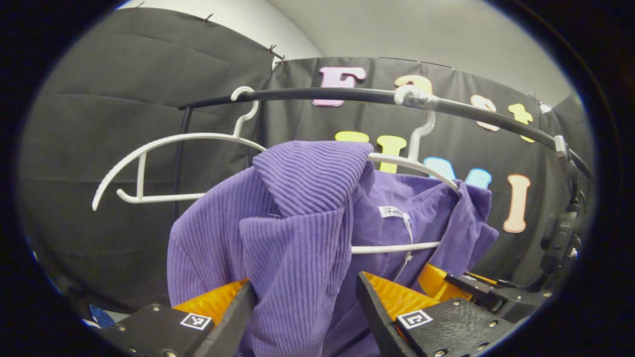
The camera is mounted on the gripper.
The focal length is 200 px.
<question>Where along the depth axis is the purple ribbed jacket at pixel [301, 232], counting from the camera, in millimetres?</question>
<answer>About 104 mm.</answer>
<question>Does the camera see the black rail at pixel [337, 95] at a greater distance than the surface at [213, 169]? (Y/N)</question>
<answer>N.</answer>
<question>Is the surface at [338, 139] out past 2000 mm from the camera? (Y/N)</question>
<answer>N.</answer>
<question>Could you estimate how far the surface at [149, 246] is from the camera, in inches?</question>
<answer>24.7 in or so.</answer>
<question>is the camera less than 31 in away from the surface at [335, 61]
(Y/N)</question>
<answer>N.</answer>
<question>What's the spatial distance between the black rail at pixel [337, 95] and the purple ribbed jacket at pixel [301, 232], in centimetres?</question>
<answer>Just about 20.1 cm.</answer>
